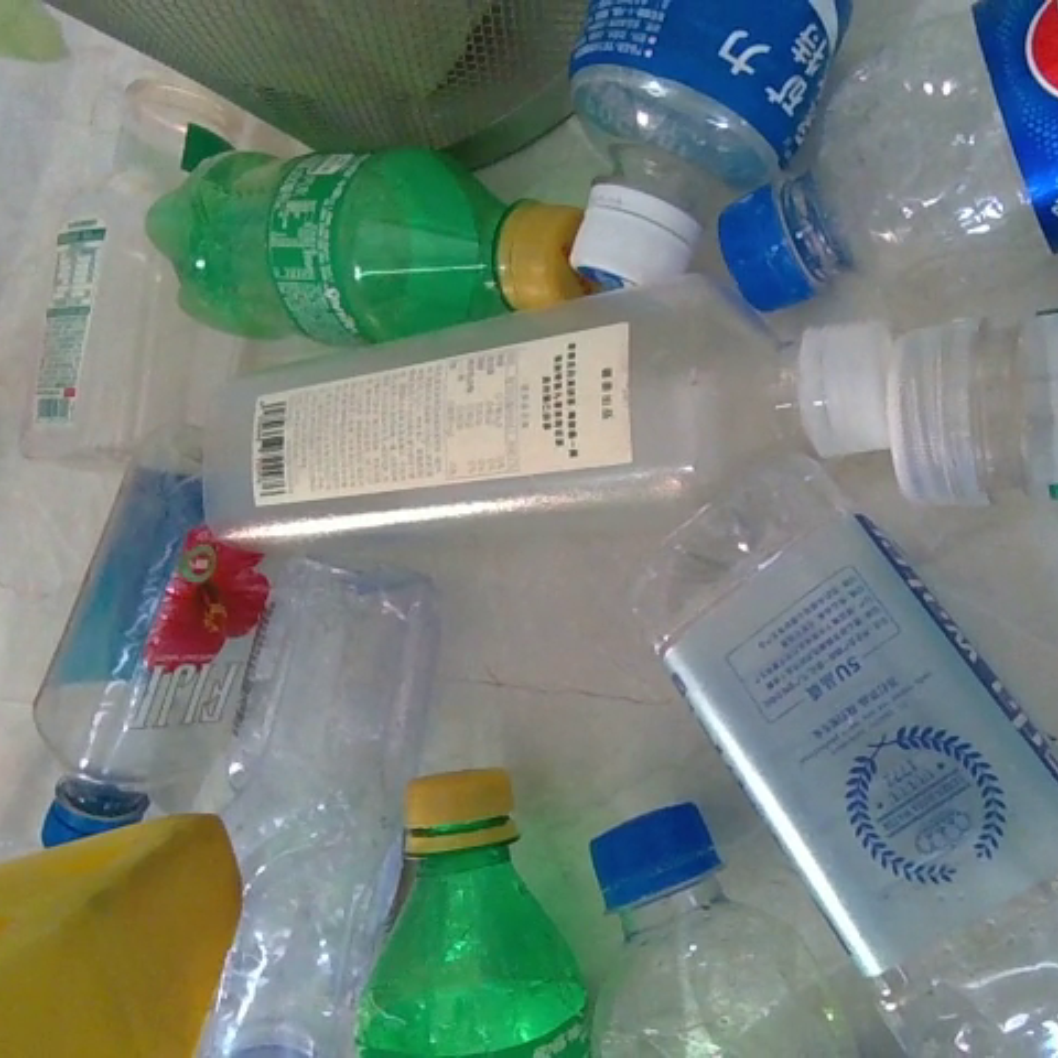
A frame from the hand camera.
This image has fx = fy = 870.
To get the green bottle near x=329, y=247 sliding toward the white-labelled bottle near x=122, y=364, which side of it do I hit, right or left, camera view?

right

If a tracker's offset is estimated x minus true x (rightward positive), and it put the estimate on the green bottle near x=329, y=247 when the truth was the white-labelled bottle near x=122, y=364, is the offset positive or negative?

positive

